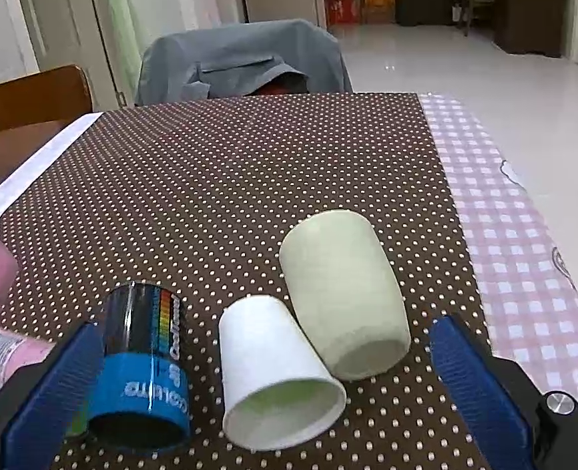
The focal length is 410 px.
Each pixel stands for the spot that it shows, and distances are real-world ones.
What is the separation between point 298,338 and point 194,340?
11.2 cm

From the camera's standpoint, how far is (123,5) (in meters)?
1.937

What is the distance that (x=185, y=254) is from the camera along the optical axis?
401 millimetres

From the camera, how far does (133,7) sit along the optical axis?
6.554 feet

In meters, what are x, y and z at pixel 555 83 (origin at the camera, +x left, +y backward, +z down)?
(-2.074, -2.532, -1.114)

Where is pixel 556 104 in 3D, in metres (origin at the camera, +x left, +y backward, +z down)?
(-1.811, -2.245, -0.831)

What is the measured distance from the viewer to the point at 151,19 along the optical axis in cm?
206.2

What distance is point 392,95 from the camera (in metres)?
0.653

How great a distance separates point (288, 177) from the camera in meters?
0.488

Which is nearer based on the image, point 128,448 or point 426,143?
point 128,448

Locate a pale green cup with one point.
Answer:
(345,293)

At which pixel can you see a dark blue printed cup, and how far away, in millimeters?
(141, 373), 227 millimeters

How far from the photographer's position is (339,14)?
409.9 centimetres

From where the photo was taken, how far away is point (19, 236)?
453 mm

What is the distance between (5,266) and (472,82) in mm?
3006

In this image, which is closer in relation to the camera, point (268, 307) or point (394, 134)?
point (268, 307)

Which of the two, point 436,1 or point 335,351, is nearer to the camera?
point 335,351

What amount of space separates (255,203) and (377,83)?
2493 mm

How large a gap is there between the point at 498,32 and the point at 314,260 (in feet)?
13.166

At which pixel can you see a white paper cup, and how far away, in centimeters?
[275,373], 21.4 centimeters
